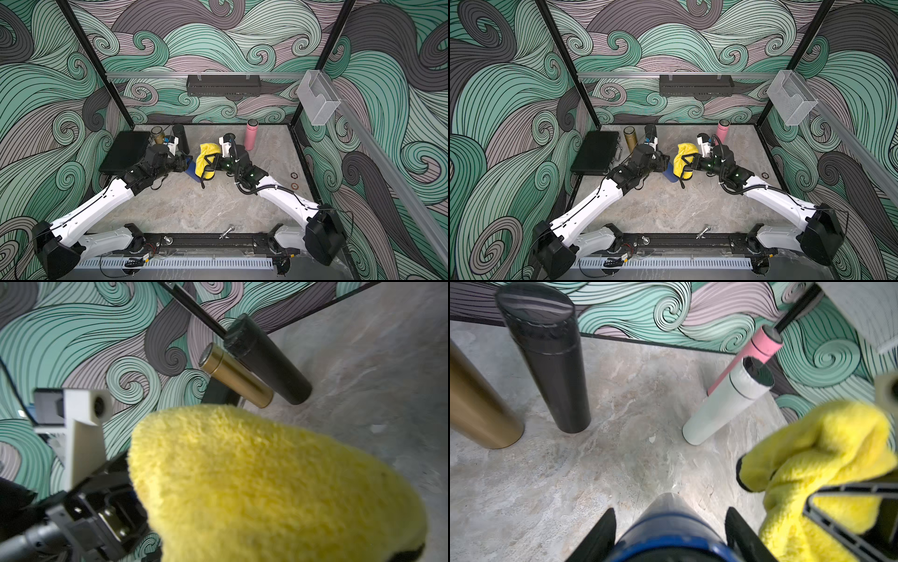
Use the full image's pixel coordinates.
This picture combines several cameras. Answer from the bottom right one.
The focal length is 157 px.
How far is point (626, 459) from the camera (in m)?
0.34
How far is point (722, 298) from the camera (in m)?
0.51
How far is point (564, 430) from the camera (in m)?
0.31
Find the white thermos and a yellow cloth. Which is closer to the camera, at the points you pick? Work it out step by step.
White thermos: at (729, 403), depth ≈ 27.6 cm
Yellow cloth: at (813, 451), depth ≈ 10.6 cm
Compare the depths: 10.6 < 27.6
Closer to the camera: yellow cloth
